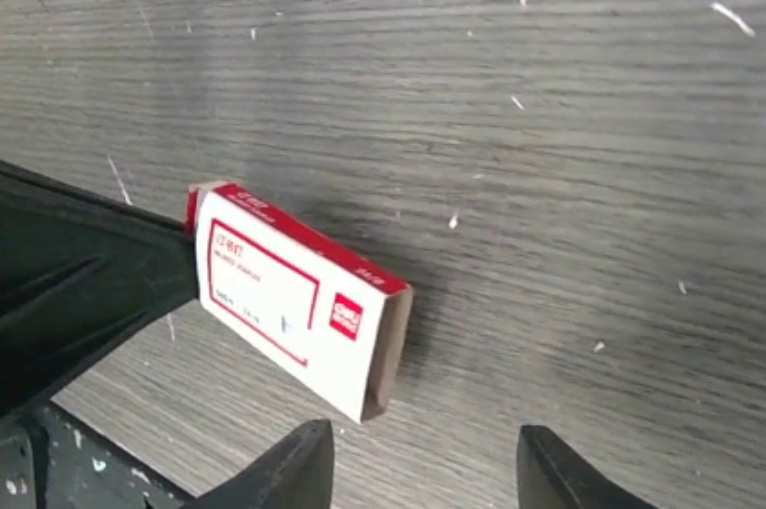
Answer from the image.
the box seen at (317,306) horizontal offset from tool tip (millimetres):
28 left
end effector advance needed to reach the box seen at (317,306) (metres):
0.045
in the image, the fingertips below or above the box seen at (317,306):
below
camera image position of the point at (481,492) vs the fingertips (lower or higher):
lower
